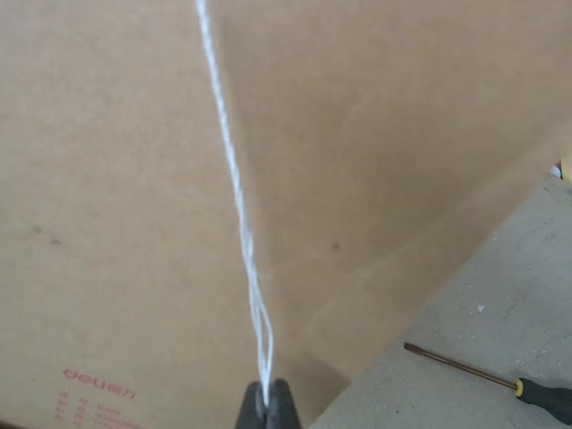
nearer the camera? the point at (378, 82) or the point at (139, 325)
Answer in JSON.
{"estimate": "point at (378, 82)"}

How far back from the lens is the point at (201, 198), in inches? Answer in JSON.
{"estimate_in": 3.1}

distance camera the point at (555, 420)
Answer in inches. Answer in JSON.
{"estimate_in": 14.3}

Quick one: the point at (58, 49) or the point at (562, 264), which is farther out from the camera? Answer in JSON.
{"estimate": "point at (562, 264)"}

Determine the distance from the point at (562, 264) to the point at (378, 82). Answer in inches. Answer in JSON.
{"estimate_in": 19.6}

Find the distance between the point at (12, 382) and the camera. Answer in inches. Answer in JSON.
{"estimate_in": 4.8}

